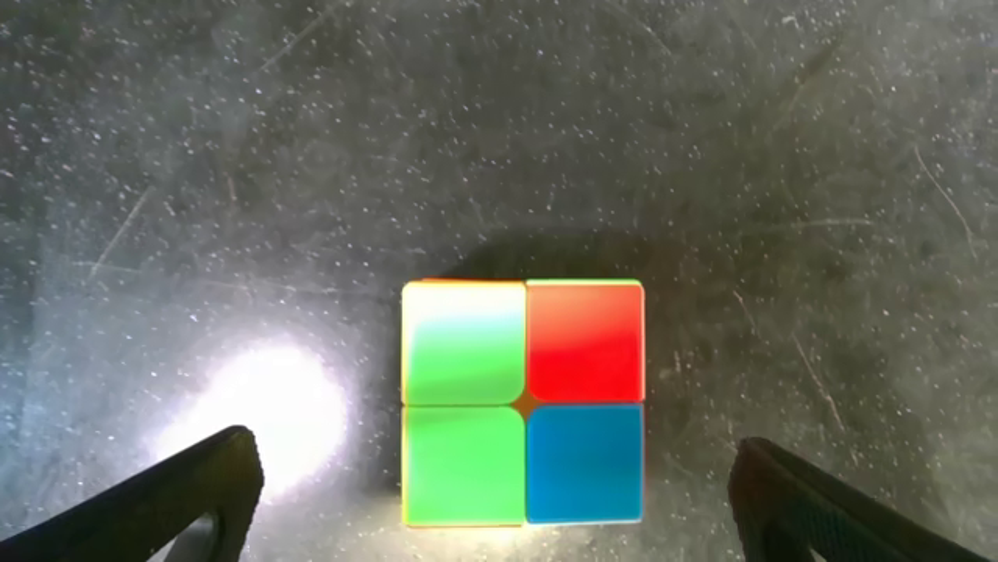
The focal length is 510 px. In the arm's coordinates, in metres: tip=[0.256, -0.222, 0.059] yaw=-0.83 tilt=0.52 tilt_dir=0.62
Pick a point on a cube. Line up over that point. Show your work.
Cube: pixel (523, 401)
Where the gripper would land: (497, 438)
Offset right in the image: about 0.005 m
Offset up in the image: about 0.007 m
Image right, in the arm's axes = (cos(yaw), sin(yaw)) = (cos(-0.83), sin(-0.83)) = (0.675, -0.738)
Image up, in the arm's axes = (-sin(yaw), cos(yaw)) = (0.738, 0.675)
Move = offset right * image right + offset up * image up = 0.005 * (0.675, -0.738) + 0.007 * (0.738, 0.675) = (0.009, 0.001) m
Goal = tip + move = (0.256, -0.222) + (0.009, 0.001) = (0.265, -0.221) m
Length of the move = sqrt(0.009^2 + 0.001^2) = 0.009 m
Already lined up (within 0.02 m)? 0.009 < 0.02, so yes
